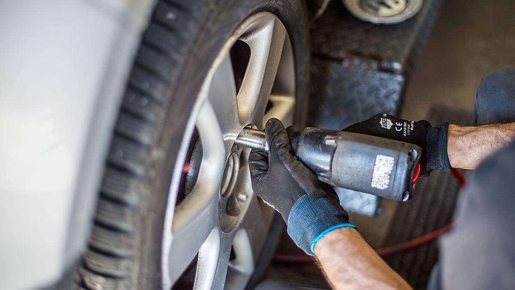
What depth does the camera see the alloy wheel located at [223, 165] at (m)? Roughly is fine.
Approximately 1.01 m.
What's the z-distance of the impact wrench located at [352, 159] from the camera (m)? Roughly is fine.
Approximately 0.97 m.
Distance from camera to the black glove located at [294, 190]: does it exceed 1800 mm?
No.
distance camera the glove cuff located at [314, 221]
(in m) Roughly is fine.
Approximately 0.97 m.
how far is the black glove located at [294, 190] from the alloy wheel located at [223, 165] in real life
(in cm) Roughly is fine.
Approximately 11 cm.
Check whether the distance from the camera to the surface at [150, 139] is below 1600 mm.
Yes.
